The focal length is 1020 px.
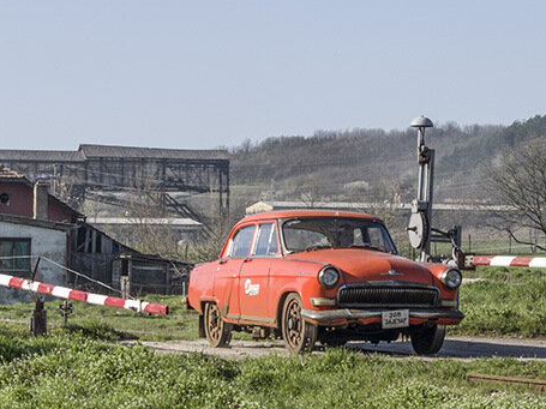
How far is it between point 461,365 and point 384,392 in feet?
6.02

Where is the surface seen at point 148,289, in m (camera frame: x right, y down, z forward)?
(-6.61, 4.55, 55.08)

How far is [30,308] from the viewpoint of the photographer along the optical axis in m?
32.4

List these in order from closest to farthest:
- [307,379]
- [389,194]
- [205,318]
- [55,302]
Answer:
[307,379], [205,318], [55,302], [389,194]

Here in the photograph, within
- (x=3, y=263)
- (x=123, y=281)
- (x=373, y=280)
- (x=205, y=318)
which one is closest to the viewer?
(x=373, y=280)

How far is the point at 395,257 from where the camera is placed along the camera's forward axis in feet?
45.9

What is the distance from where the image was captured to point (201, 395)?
9.98 meters

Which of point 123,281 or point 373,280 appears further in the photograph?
point 123,281

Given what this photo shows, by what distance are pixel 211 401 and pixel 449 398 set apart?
7.38 feet

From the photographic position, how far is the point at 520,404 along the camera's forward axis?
29.1 ft

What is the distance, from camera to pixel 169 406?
31.6ft

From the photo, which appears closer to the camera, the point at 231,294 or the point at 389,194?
the point at 231,294

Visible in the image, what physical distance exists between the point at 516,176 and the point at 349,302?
37.7 m

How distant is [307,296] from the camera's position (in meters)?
13.1

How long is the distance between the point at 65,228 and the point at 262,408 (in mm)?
42678

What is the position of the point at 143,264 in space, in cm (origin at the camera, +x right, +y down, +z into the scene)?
(-683, 319, 5486)

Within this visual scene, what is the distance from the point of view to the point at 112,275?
53.5 metres

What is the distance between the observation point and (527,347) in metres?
15.5

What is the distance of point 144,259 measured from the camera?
53.9m

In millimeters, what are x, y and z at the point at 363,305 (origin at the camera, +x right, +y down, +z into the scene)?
(1156, 1297, 13096)

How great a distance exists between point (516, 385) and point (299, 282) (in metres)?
3.76

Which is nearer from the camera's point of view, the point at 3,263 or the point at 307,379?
the point at 307,379

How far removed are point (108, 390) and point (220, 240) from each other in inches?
1895
